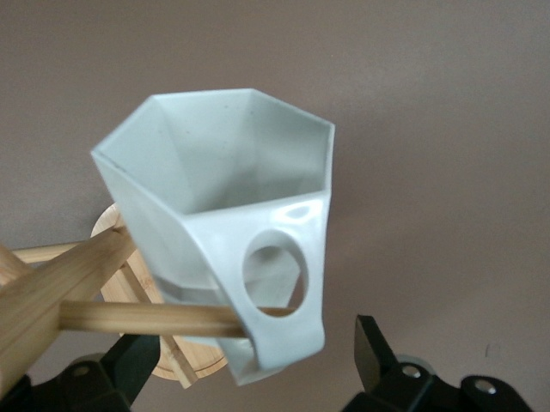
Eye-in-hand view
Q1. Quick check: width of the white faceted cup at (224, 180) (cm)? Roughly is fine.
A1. 8 cm.

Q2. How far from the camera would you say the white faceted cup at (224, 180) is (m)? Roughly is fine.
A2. 0.19 m.

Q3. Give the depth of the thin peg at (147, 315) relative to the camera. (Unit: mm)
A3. 112 mm.

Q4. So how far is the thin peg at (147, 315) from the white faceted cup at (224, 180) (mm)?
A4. 99 mm.

